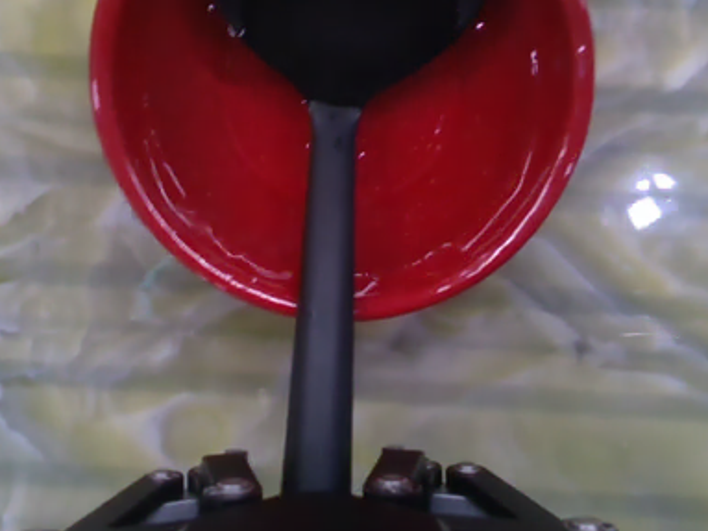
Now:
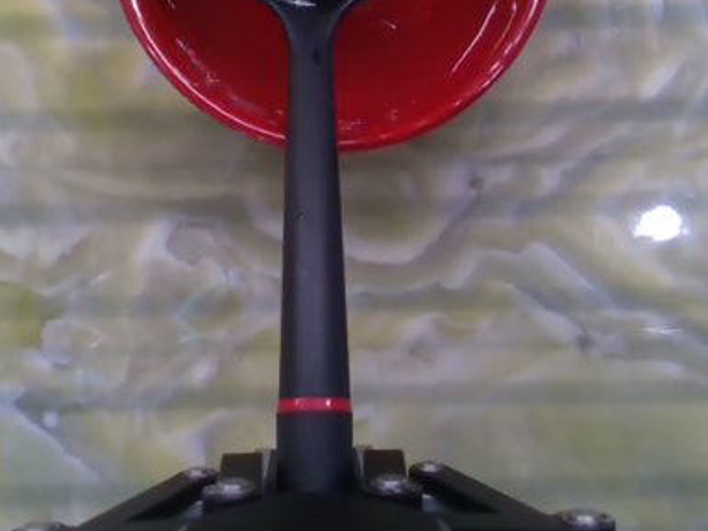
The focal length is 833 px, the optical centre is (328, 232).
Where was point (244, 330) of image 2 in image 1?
[214, 309]
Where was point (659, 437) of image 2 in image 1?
[651, 455]
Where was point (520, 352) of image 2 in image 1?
[510, 355]
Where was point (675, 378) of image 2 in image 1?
[674, 394]
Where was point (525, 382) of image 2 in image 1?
[514, 387]
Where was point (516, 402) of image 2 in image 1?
[502, 408]
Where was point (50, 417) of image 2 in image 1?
out of view
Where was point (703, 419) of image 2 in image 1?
[700, 439]
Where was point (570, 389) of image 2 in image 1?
[561, 398]
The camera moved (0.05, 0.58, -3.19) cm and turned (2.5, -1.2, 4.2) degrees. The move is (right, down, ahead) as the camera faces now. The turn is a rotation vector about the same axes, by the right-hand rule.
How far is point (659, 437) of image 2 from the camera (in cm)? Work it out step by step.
In image 1: (651, 455)
Lens distortion: small
Without the rotation = (651, 455) rotated by (-2.5, 1.2, -4.2) degrees = (693, 471)
Shift in x = 693 - 659 = 34 px
Pixels from centre = 693 - 328 = 365 px
Depth = (focal length * move right - pixels from centre * move ahead) / shift = (833 * 0.05 - 365 * (-3.19)) / 34 = (41.65 - (-1164.35)) / 34 = 1206 / 34 = 35.5 cm
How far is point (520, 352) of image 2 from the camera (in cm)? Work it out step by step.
In image 1: (510, 355)
Lens distortion: small
Without the rotation = (510, 355) rotated by (-2.5, 1.2, -4.2) degrees = (540, 379)
Shift in y = 379 - 352 = 27 px
Pixels from centre = 379 - 232 = 147 px
Depth = (focal length * move down - pixels from centre * move ahead) / shift = (833 * 0.58 - 147 * (-3.19)) / 27 = (483.14 - (-468.93)) / 27 = 952.07 / 27 = 35.3 cm
